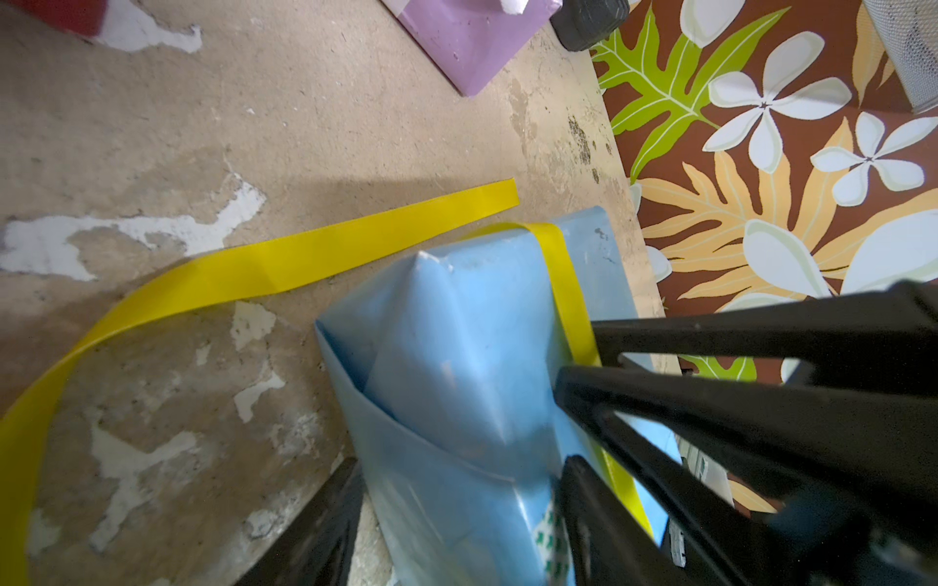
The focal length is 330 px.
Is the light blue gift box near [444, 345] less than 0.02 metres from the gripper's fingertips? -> Nope.
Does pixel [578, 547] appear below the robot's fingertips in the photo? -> Yep.
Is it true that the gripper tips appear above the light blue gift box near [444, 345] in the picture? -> Nope.
